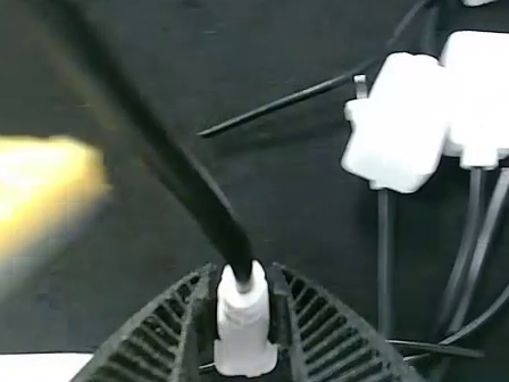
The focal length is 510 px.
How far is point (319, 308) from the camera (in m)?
0.115
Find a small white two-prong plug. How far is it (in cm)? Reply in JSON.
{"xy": [243, 331], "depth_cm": 12.2}
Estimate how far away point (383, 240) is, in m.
0.211
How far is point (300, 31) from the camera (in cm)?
24.2
